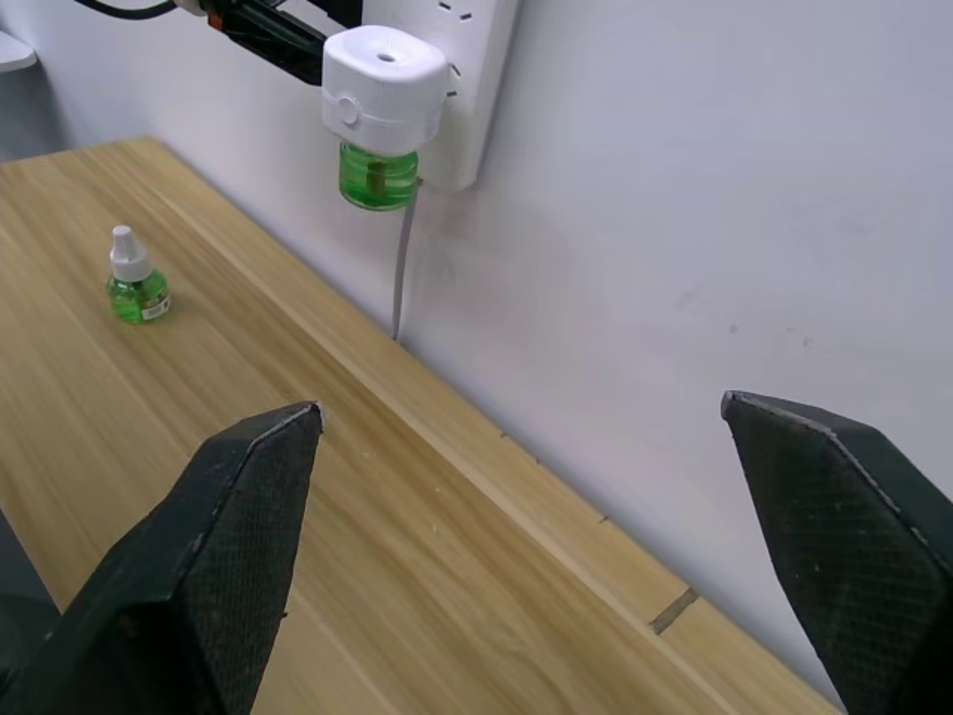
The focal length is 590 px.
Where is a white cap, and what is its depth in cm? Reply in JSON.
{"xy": [384, 75], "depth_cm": 25.5}
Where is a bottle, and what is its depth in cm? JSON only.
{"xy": [137, 289], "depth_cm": 46.3}
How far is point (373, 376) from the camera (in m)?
0.468
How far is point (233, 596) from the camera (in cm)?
6.6
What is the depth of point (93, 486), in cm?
37.3
